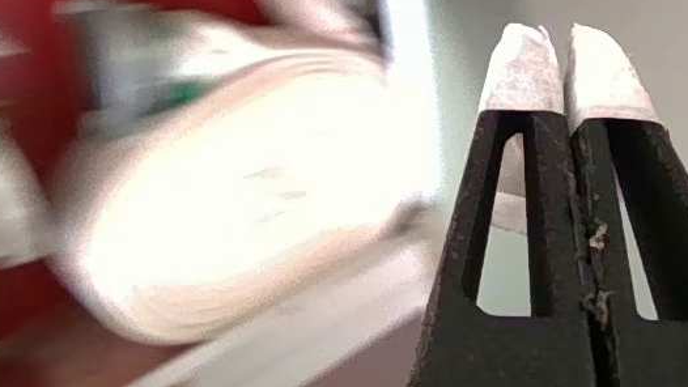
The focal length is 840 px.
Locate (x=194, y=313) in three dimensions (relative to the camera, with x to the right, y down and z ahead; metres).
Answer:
(-0.109, 0.088, 0.679)

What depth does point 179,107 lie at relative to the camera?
631 mm

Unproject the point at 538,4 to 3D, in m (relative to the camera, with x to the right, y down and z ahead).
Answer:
(0.130, -0.126, 0.545)

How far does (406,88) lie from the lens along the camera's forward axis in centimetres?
67.3

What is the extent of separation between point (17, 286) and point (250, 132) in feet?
0.761

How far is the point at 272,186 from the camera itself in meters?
0.687

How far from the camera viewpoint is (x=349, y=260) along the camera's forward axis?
73.3 centimetres

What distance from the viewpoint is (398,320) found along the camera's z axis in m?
0.765

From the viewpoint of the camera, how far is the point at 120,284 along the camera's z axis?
0.640 m

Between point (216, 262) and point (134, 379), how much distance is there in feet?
0.324

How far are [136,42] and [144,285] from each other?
0.176 m

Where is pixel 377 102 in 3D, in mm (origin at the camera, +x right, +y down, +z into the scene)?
(29, -76, 707)

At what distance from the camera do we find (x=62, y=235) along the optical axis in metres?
0.644

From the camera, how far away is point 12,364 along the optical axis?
0.704 meters

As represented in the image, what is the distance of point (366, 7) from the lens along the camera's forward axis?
27.65 inches

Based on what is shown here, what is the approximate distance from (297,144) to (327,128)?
0.093ft
